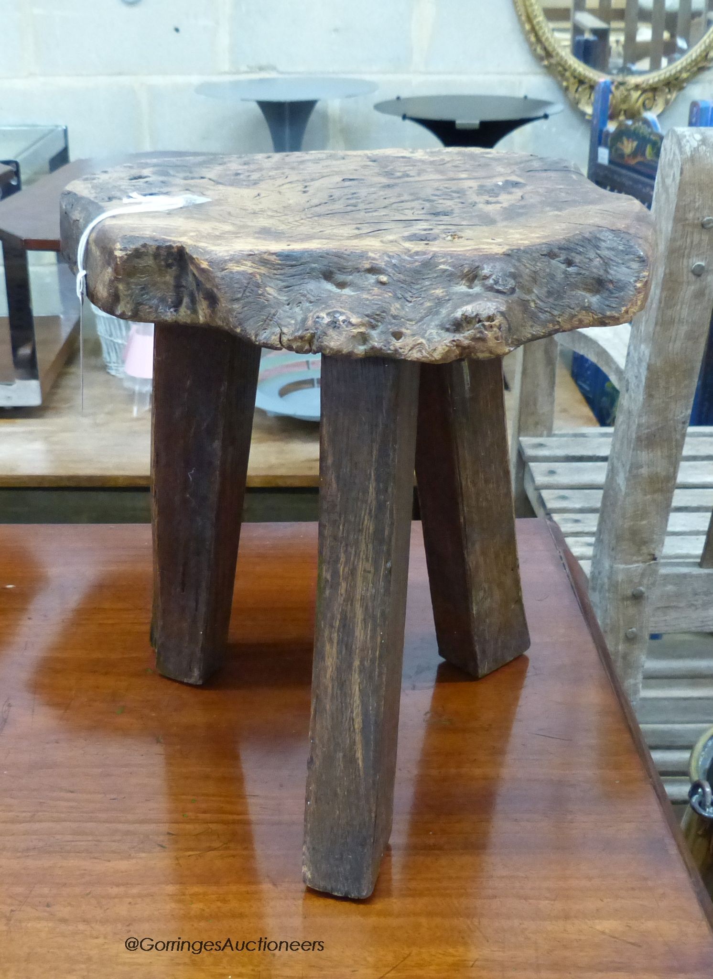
far object pixel <584, 725> vs the wooden tripod stool = pixel <584, 725>
the stool leg seen at <358, 619> distance to camera (cm) = 83.8
pixel <297, 295> distance to camera (cm) = 75.4
excess range of pixel <27, 670> relative to the burr wood stool top seen at <370, 252> (cm) = 31.5
pixel <205, 756> z-depth (cm) = 97.1
